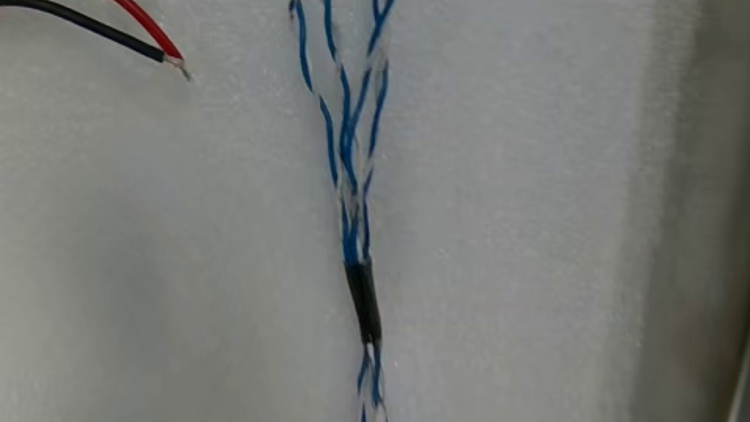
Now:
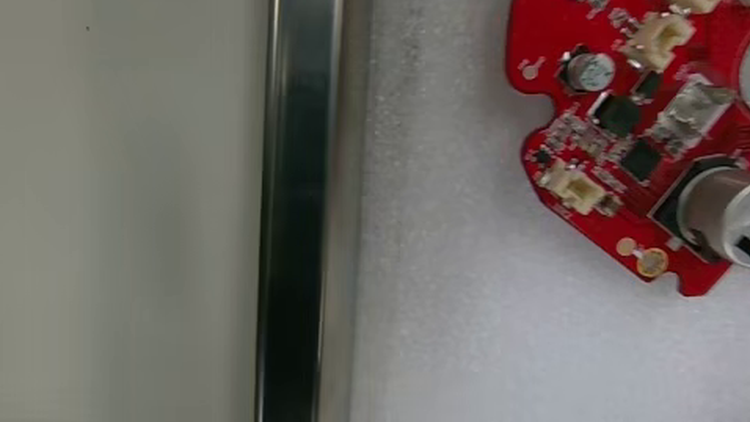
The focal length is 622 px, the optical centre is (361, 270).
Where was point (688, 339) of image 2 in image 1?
out of view
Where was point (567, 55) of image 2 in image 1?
out of view
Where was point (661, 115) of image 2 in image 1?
out of view
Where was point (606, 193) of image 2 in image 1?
out of view
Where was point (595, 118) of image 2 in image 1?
out of view
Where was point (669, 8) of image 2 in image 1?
out of view
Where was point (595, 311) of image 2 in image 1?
out of view
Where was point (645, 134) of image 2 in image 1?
out of view
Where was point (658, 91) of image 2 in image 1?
out of view
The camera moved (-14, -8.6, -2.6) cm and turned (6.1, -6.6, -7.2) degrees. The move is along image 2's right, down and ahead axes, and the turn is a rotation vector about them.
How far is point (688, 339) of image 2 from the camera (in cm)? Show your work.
Match in image 1: out of view, so can't triangulate
Depth ≈ 13.3 cm
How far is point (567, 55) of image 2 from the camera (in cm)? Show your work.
Match in image 1: out of view, so can't triangulate
Depth ≈ 10.6 cm
